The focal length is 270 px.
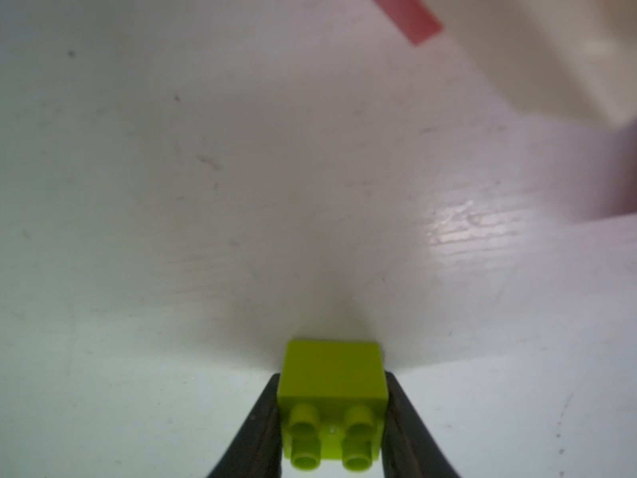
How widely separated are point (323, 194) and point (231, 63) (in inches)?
1.36

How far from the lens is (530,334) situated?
0.084m

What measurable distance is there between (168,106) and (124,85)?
10 millimetres

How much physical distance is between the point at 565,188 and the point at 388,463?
86mm

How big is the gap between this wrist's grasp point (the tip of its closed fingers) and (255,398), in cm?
4.1

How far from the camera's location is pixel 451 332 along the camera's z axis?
0.088 meters

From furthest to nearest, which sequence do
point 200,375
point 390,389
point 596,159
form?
1. point 200,375
2. point 390,389
3. point 596,159

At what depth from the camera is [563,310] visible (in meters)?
0.078

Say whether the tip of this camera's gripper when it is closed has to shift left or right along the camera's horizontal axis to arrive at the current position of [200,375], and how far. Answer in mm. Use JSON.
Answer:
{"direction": "left", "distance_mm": 54}

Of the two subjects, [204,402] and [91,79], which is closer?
[91,79]

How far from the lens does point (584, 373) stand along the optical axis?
8.9cm

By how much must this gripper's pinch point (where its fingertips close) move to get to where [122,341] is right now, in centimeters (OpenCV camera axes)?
(-8.0, -1.3, 1.1)

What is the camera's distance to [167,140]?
69 mm

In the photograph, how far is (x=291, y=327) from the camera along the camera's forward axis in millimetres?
95

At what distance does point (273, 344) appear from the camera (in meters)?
0.100

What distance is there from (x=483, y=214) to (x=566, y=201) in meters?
0.019

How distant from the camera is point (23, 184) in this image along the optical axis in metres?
0.079

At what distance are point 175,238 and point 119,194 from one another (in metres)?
0.018

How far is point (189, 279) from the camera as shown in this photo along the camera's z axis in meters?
0.090

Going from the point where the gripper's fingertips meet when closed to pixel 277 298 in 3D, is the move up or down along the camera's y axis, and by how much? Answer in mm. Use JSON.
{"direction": "up", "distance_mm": 31}

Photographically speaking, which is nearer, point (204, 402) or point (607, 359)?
point (607, 359)

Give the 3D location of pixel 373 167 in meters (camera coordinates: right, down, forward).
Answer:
(0.014, -0.017, 0.066)

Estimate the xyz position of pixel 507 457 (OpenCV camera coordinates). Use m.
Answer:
(0.085, 0.092, 0.116)

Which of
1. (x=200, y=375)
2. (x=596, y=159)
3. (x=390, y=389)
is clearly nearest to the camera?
(x=596, y=159)

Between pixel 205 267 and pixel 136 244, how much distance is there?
0.069ft

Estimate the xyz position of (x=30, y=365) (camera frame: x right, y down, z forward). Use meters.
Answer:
(-0.119, 0.049, 0.118)

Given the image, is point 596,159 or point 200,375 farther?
point 200,375
